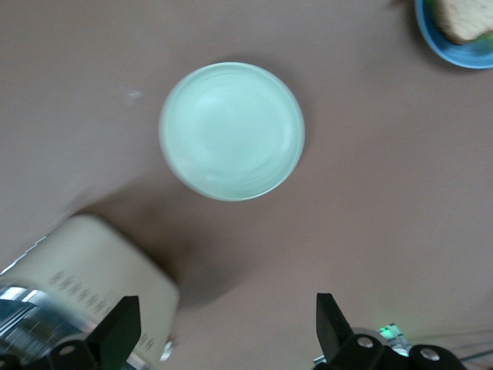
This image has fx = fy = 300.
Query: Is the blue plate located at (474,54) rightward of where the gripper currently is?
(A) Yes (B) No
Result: A
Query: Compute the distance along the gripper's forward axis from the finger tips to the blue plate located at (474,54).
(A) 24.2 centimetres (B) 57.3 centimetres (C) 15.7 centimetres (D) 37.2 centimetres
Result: A
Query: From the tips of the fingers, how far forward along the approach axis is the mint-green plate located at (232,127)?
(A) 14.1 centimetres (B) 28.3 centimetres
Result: B
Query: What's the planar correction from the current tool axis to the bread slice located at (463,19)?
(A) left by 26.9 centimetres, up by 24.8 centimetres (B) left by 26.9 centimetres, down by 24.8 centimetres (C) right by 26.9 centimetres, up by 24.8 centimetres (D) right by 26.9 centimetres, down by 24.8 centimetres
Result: C
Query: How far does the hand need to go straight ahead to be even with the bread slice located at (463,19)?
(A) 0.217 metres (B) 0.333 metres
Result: A
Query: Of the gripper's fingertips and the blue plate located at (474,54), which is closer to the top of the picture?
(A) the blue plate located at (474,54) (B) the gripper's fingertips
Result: A
